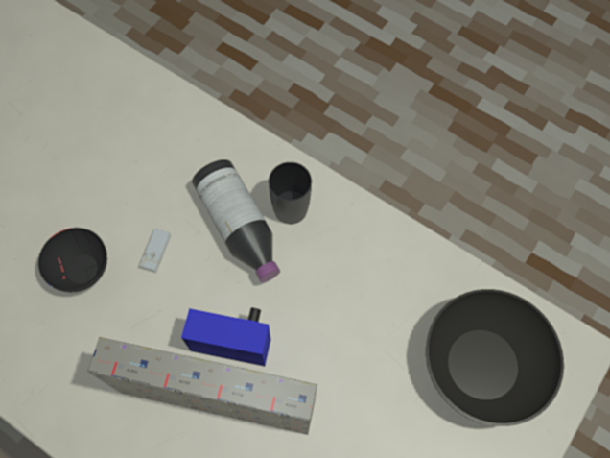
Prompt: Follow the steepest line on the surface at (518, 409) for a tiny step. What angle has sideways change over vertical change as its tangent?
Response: 35 degrees

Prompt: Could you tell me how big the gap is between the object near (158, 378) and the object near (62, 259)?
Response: 102 mm

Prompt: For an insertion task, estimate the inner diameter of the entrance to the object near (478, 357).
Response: 158 mm

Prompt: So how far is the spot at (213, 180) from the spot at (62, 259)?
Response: 226 mm

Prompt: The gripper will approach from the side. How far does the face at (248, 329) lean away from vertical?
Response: 90 degrees

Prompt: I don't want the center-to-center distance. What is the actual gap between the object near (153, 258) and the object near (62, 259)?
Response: 41 mm

